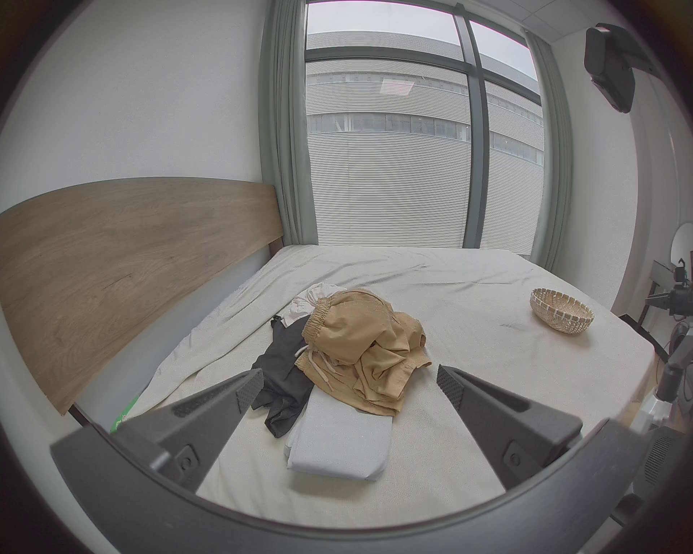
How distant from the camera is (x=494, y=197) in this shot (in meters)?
1.245

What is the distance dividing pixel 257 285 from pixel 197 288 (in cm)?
26.5

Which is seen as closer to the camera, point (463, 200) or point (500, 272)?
point (500, 272)

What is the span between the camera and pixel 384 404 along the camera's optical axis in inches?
11.96

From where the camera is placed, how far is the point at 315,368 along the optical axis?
0.346m

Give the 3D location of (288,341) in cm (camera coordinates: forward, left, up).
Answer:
(41.3, 13.3, -15.1)

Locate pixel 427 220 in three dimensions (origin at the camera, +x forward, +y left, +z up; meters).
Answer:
(1.455, -0.687, 0.473)

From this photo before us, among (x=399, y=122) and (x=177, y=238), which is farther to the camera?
(x=399, y=122)

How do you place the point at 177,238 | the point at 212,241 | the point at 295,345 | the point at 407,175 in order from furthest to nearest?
the point at 407,175 → the point at 212,241 → the point at 177,238 → the point at 295,345

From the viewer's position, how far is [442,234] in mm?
1492

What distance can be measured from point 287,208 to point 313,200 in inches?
7.86

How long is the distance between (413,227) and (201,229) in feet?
4.737

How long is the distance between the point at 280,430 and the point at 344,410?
0.378 feet

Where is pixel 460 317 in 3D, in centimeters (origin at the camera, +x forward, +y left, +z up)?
(55.9, -38.4, -13.5)

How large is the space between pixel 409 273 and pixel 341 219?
81.2cm

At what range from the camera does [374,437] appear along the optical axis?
0.242 metres

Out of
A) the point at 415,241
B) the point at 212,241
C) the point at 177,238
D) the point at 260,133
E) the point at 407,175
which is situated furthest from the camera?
the point at 415,241

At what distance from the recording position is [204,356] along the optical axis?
392mm

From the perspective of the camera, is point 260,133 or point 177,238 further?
point 260,133

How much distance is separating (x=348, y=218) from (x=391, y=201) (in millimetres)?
370

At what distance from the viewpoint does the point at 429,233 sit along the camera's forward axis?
1.493m

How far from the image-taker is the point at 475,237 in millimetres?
1372

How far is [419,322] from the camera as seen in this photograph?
0.425m
